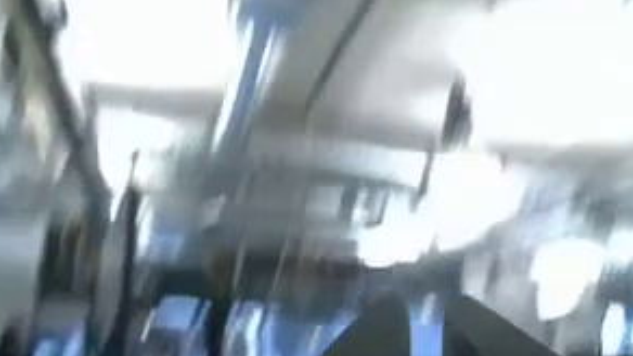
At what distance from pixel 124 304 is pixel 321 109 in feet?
5.62

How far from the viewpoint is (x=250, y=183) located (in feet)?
14.98

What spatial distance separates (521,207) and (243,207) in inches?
72.66

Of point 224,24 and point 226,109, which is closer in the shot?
point 224,24

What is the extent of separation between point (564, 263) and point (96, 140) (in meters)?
3.02

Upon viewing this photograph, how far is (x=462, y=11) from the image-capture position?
138.70 inches

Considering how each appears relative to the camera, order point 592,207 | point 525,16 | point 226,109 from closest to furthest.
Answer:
point 525,16, point 226,109, point 592,207

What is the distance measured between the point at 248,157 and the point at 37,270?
4.763 ft

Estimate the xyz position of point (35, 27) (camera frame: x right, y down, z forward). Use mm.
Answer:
(-1373, -739, 3586)

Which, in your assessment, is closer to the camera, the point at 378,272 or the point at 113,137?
the point at 113,137

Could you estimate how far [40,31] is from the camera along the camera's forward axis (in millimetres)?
3609

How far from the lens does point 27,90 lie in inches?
152.16

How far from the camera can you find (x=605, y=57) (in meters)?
3.64

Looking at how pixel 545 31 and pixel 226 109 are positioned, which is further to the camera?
pixel 226 109

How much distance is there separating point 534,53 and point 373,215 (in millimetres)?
1608

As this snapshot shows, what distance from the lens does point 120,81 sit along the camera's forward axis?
3956 millimetres

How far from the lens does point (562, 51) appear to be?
3.65 meters

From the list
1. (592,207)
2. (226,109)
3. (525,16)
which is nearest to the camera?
(525,16)

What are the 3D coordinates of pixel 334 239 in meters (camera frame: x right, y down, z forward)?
(0.134, 0.425, 4.801)

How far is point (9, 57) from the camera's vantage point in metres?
3.70

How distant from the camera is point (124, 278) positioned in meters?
4.46

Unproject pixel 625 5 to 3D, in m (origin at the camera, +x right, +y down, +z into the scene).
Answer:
(1.534, -0.854, 3.401)

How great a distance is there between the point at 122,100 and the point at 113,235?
971mm
